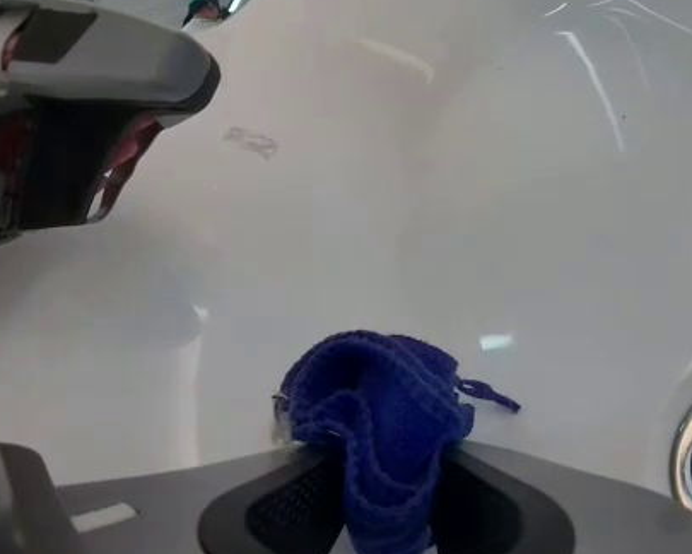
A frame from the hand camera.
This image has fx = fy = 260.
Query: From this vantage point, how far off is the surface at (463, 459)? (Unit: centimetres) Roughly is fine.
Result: 6
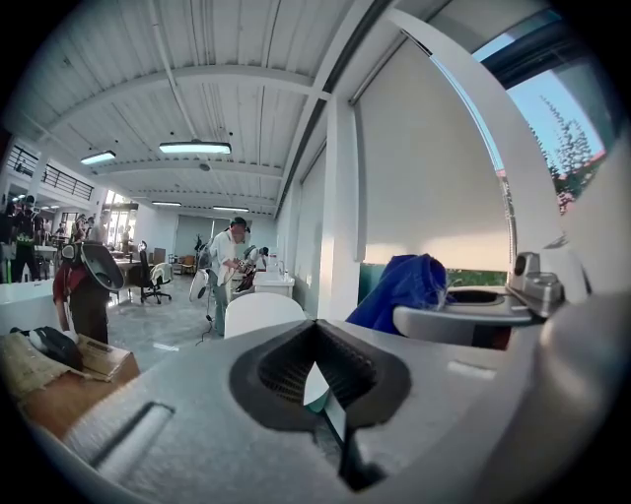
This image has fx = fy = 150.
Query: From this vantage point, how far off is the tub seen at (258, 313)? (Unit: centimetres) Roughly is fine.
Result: 125
